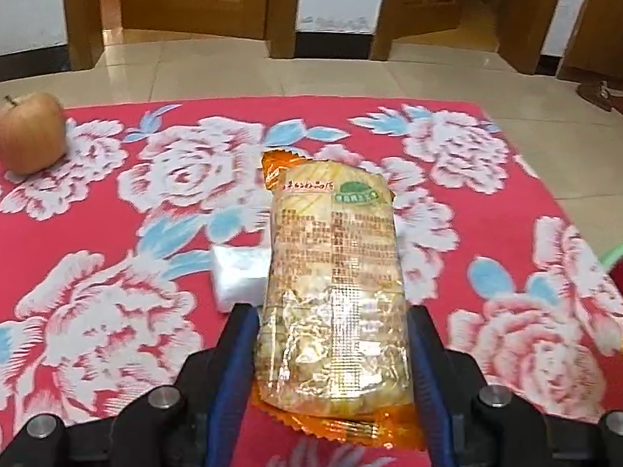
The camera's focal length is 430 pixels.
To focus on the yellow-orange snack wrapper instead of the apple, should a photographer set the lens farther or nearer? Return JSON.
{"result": "nearer"}
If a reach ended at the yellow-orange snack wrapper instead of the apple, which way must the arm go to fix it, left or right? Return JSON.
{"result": "left"}
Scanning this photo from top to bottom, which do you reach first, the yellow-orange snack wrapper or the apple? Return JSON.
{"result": "the apple"}
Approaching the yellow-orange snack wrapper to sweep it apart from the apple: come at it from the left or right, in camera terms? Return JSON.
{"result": "left"}
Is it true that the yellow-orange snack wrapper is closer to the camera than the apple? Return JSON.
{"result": "yes"}
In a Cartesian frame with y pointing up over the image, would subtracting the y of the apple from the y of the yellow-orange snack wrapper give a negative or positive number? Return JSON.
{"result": "negative"}
